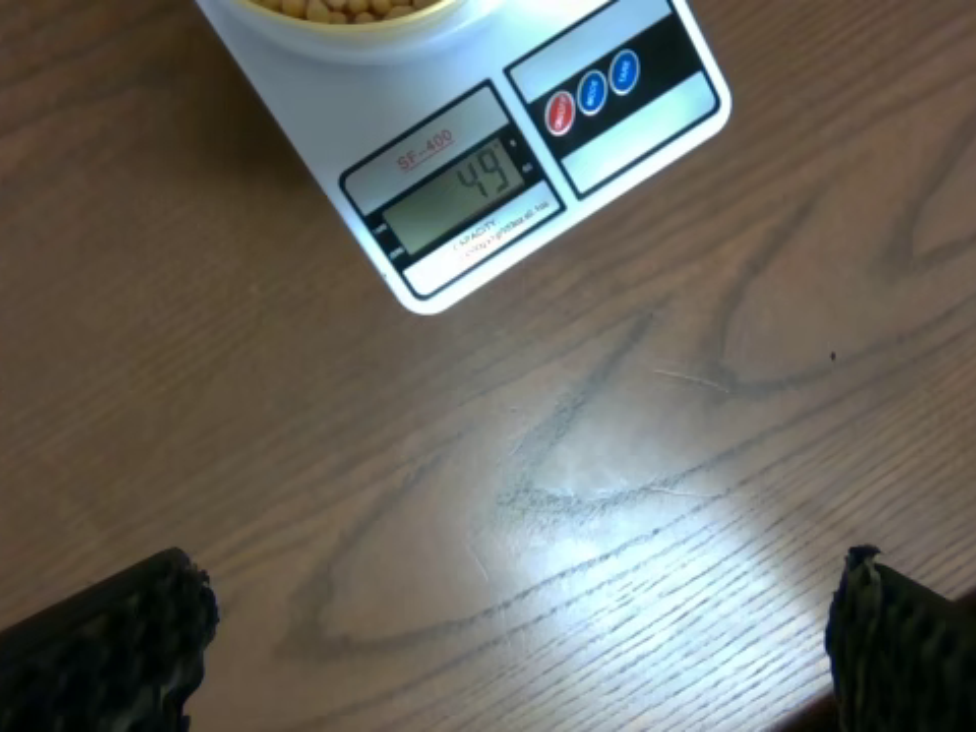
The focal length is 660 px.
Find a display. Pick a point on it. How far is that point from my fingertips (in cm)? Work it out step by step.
Where the fingertips would meet: pixel (521, 601), depth ≈ 9.5 cm
Display: pixel (478, 181), depth ≈ 24.9 cm
Ahead = object depth - fingertip depth = 24.9 - 9.5 = 15.4 cm
Right of the fingertips ≈ -1.7 cm
Down from the fingertips ≈ -10.4 cm
Distance = √(ahead² + right² + down²) = √(15.4² + (-1.7)² + (-10.4)²) = 18.7 cm
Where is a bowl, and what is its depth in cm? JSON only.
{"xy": [316, 37], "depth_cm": 20.1}
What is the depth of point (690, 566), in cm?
29.1
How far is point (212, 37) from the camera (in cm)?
25.2
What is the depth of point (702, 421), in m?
0.284
